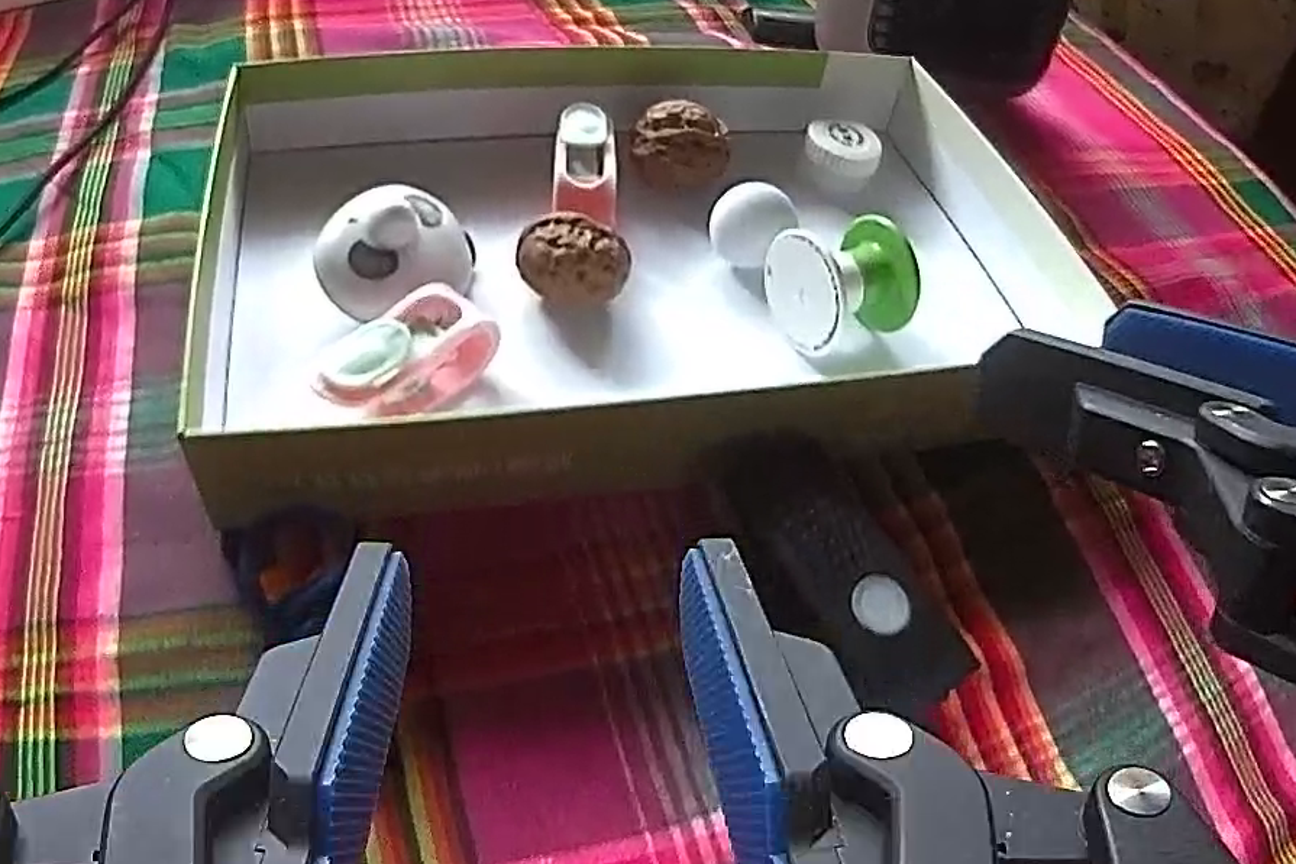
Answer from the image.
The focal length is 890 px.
Report the depth value at the shallow green-and-white box. I need it in inches. Answer in JSON.

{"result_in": 9.5}

How much jaw opening does the brown wrinkled walnut @ (571, 261) require in inches? Answer in JSON.

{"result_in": 1.2}

